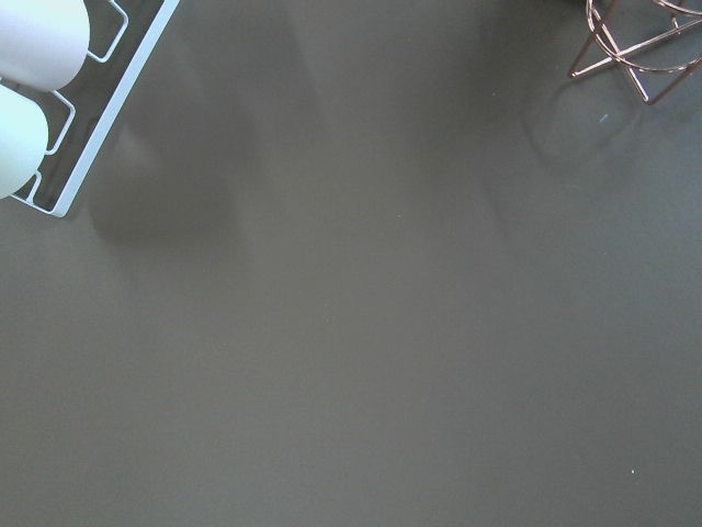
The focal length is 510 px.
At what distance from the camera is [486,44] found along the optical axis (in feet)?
1.287

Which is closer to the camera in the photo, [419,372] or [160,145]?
[419,372]

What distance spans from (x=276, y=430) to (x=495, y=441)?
15.5cm

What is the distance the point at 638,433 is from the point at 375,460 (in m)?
0.181

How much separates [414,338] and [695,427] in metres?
0.198

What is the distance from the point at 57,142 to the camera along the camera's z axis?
0.410 meters

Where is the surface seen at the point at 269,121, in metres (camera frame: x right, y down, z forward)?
(-0.065, -0.114, 0.401)

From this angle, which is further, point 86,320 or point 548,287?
point 86,320

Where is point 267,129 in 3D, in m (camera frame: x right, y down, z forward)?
(-0.066, -0.108, 0.401)

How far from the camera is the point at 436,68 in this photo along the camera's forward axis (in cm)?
39.4

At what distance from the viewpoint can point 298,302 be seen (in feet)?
1.248

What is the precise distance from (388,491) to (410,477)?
1.8 cm

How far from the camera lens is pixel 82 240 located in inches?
15.89

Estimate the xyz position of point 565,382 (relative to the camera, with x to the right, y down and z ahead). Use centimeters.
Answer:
(14.9, 8.1, 35.5)

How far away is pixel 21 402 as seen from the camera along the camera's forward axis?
391 millimetres

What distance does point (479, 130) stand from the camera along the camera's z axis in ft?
1.260

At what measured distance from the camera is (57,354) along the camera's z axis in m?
0.393

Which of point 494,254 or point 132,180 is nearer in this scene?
point 494,254

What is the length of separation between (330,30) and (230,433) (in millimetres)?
320

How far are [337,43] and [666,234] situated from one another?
284mm

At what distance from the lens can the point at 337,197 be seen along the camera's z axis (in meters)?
0.388
